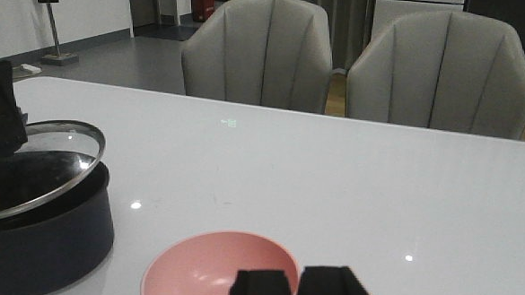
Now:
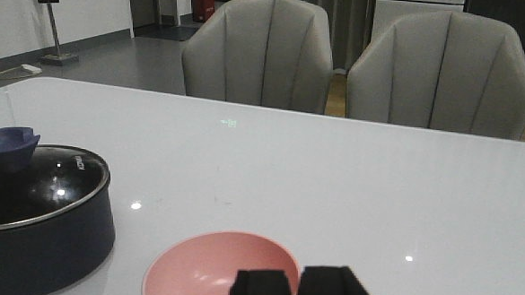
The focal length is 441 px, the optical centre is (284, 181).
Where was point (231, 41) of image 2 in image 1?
[230, 41]
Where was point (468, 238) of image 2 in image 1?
[468, 238]
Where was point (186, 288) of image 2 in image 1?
[185, 288]
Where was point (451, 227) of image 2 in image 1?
[451, 226]
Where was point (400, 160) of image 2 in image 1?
[400, 159]
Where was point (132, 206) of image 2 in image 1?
[131, 206]
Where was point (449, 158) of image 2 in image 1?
[449, 157]
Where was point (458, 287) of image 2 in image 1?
[458, 287]
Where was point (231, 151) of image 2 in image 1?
[230, 151]
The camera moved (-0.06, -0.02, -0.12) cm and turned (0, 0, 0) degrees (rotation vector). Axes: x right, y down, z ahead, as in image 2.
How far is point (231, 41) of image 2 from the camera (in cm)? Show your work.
Same point in image 1: (230, 41)
Lens distortion: small
Corrected for the turn = (230, 41) rotated by (0, 0, 0) degrees = (230, 41)
Disparity in x = 230 - 231 = -1 px, too small to triangulate
Depth: about 132.5 cm
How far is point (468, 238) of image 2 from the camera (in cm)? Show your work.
Same point in image 1: (468, 238)
Lens distortion: small
Corrected for the turn = (468, 238) rotated by (0, 0, 0) degrees = (468, 238)
Disparity in x = 468 - 468 = 0 px, too small to triangulate
Depth: about 54.1 cm
